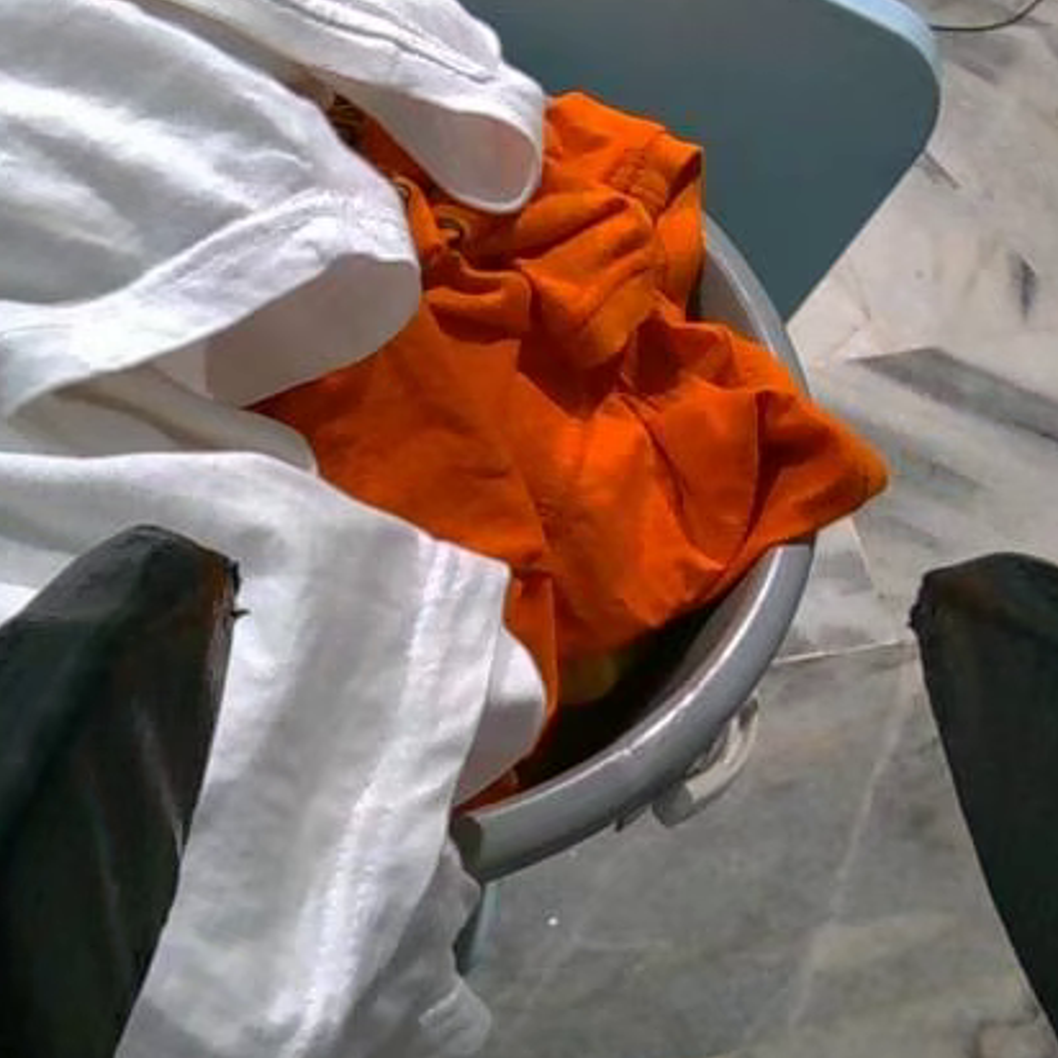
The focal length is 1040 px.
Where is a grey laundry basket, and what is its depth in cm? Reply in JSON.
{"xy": [674, 761], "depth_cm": 26.8}
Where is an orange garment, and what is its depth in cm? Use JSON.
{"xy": [571, 430], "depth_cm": 31.6}
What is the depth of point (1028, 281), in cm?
127.0
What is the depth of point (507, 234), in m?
0.302
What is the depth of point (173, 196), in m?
0.194
